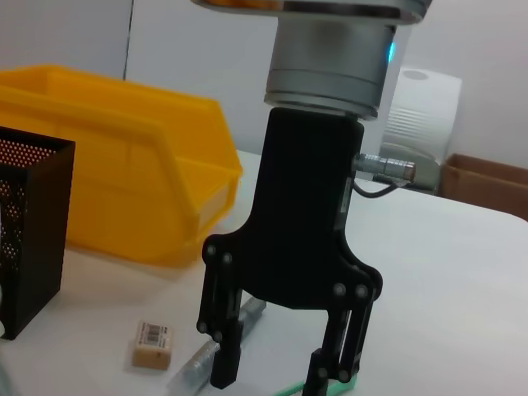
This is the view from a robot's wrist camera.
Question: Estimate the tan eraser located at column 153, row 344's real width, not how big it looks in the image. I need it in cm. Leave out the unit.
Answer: 2.2

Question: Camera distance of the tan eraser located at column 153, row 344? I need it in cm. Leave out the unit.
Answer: 36.5

